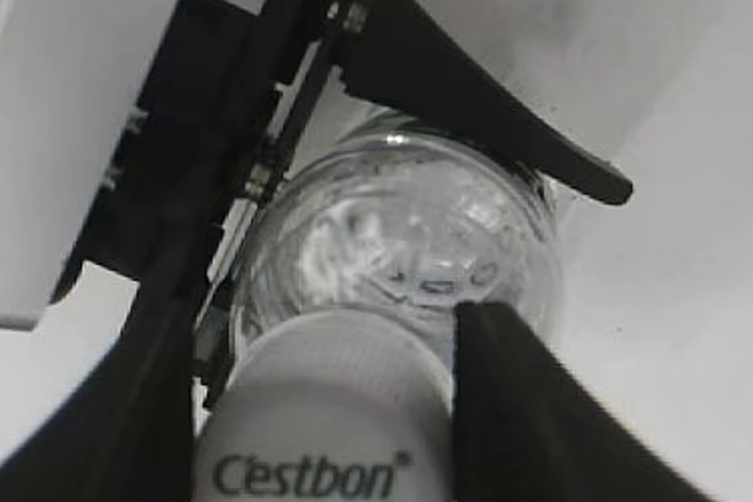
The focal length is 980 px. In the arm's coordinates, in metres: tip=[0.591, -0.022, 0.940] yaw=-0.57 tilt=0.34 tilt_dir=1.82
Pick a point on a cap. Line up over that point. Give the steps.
Cap: pixel (316, 500)
Spot straight below the gripper: (328, 378)
Gap right in the image ~ 0.001 m
Gap up in the image ~ -0.009 m
Image right, in the arm's axes = (cos(yaw), sin(yaw)) = (cos(-0.57), sin(-0.57)) = (0.842, -0.540)
Image up, in the arm's axes = (-sin(yaw), cos(yaw)) = (0.540, 0.842)
Move = gap right * image right + gap up * image up = 0.001 * (0.842, -0.540) + (-0.009) * (0.540, 0.842) = (-0.004, -0.008) m
Target = tip + move = (0.591, -0.022) + (-0.004, -0.008) = (0.587, -0.030) m
Distance to move = sqrt((-0.004)**2 + (-0.008)**2) = 0.009 m
Lined up already (within 0.02 m)? 0.009 < 0.02, so yes
